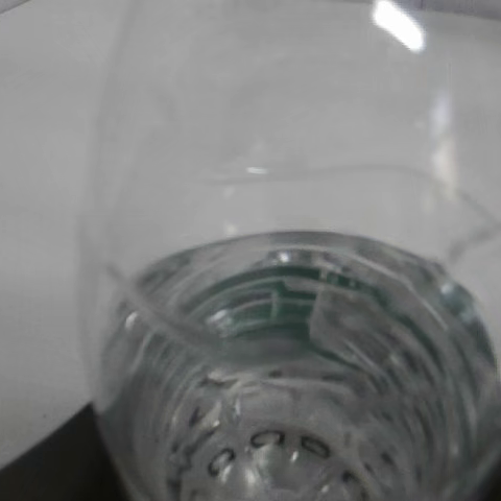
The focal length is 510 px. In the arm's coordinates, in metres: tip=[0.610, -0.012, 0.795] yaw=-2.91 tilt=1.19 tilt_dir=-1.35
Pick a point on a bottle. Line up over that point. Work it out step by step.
Bottle: at (318, 262)
Spot straight below the gripper: (281, 479)
Gap right in the image ≈ 0.015 m
Gap up in the image ≈ 0.082 m
Image right, in the arm's axes = (cos(yaw), sin(yaw)) = (cos(-2.91), sin(-2.91)) = (-0.973, -0.230)
Image up, in the arm's axes = (-sin(yaw), cos(yaw)) = (0.230, -0.973)
Move = gap right * image right + gap up * image up = 0.015 * (-0.973, -0.230) + 0.082 * (0.230, -0.973) = (0.004, -0.083) m
New position = tip + move = (0.610, -0.012) + (0.004, -0.083) = (0.614, -0.095) m
Distance to move = sqrt(0.004^2 + (-0.083)^2) = 0.083 m
Lined up before moving (within 0.02 m)? 0.083 >= 0.02, so no
